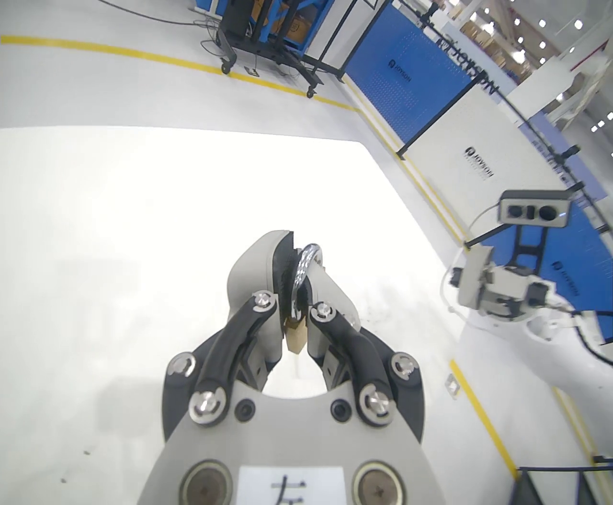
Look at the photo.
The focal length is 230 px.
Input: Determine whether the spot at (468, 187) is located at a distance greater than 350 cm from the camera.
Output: no
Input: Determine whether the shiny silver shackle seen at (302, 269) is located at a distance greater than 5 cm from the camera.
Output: yes
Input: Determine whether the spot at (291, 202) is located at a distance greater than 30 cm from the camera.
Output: yes
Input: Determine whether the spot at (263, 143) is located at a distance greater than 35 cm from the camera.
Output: yes
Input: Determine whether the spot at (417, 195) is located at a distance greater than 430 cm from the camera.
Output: no
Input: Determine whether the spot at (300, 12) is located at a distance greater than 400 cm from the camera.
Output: no
